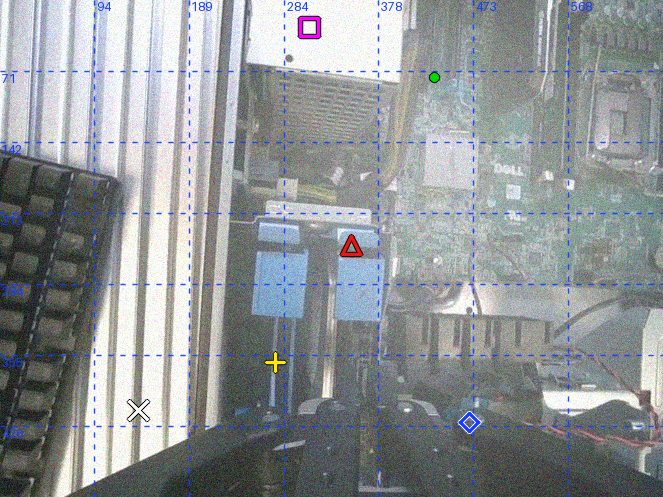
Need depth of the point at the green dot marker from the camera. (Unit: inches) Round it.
13 in
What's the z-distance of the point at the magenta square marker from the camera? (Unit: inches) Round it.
6 in
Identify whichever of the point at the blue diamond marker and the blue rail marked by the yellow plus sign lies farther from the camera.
The blue rail marked by the yellow plus sign
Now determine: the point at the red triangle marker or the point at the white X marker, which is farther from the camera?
The point at the white X marker
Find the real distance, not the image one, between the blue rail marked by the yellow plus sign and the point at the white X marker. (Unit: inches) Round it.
7 in
